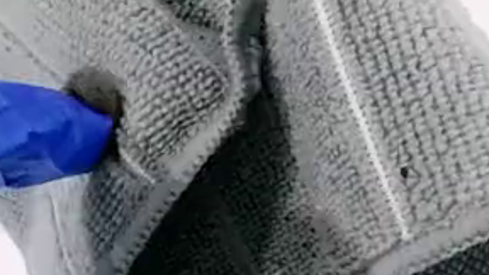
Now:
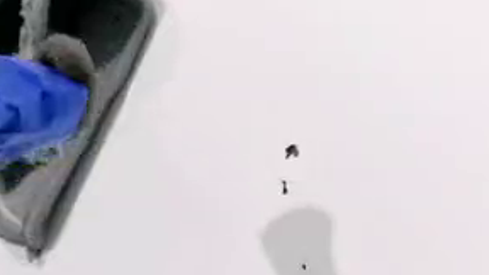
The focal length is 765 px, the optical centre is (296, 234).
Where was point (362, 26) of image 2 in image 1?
out of view
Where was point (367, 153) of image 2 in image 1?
out of view
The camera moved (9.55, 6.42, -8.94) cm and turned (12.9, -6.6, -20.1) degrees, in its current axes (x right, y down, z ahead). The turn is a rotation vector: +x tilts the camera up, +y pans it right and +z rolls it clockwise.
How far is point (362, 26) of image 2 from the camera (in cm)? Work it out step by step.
Match in image 1: out of view, so can't triangulate
Depth by eye ≈ 17.3 cm
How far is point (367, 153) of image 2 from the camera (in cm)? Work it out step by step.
Match in image 1: out of view, so can't triangulate
Depth by eye ≈ 16.9 cm
